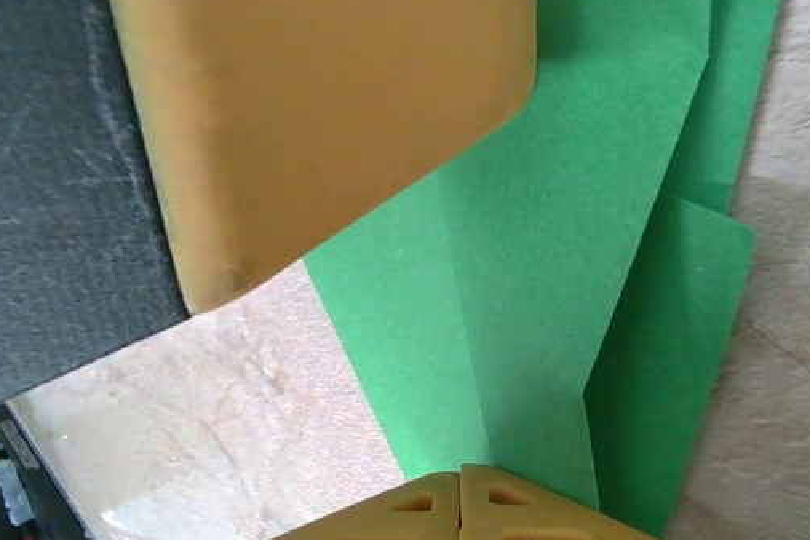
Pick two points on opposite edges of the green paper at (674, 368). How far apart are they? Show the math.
Real size ≈ 1.3 cm
Opposite edges: (603, 346), (713, 381)
Size in the image = √((713 − 603)² + (381 − 346)²) = 115 px
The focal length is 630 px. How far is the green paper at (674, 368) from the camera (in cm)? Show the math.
Distance from the camera = focal length × real size ÷ size in the image = 630 × 1.3 ÷ 115 = 7.1 cm
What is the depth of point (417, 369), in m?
0.100
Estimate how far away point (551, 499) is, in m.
0.080
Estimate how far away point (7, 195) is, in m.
0.042
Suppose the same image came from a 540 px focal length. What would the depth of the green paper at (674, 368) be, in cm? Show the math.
Distance from the camera = focal length × real size ÷ size in the image = 540 × 1.3 ÷ 115 = 6.1 cm
